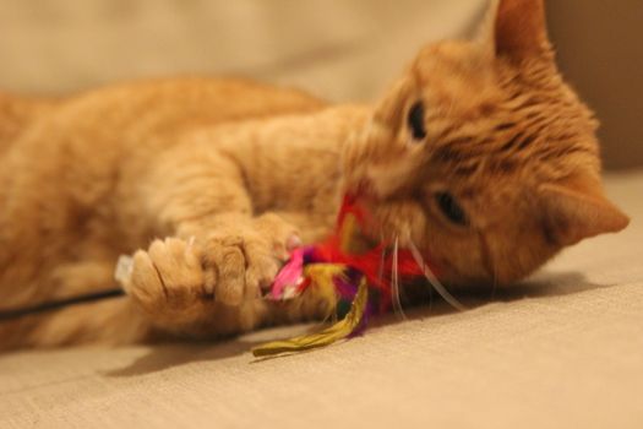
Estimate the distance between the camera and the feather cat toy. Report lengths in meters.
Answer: 0.475
